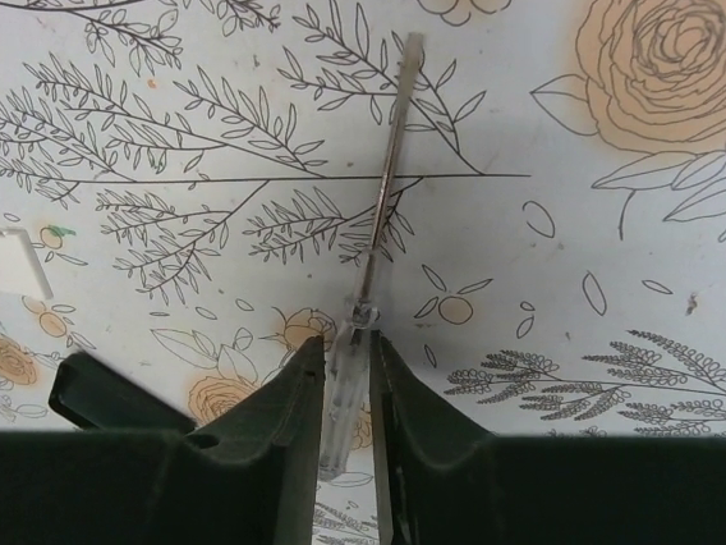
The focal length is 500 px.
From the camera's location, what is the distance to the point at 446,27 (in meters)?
0.103

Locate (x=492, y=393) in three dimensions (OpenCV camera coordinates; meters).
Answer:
(0.039, 0.036, 0.149)

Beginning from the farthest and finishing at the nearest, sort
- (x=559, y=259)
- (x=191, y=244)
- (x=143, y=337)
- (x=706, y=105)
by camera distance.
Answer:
(x=143, y=337)
(x=191, y=244)
(x=559, y=259)
(x=706, y=105)

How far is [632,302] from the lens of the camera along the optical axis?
12.4 cm

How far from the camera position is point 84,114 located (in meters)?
0.134

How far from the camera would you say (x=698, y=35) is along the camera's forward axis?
9.3cm

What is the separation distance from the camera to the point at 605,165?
10.9 cm

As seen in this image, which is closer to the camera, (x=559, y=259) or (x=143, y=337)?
(x=559, y=259)

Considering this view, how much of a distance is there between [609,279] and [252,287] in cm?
9.7

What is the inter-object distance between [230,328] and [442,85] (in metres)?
0.100

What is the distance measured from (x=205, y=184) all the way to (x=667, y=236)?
0.115m

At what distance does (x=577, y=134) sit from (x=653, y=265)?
0.037 metres

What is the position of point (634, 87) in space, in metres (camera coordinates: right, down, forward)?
(0.053, -0.036, 0.100)

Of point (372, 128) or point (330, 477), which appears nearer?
point (372, 128)

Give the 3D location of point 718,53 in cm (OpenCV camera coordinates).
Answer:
(6.5, -4.0, 9.4)

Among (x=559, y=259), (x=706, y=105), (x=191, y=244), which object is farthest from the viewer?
(x=191, y=244)

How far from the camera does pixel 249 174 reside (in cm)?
13.1

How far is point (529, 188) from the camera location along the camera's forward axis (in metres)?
0.115

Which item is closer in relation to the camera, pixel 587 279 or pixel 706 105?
pixel 706 105

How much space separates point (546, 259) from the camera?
123 mm

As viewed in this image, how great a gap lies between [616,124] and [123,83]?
0.117 meters

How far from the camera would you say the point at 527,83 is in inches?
4.11

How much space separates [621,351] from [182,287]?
0.423 ft
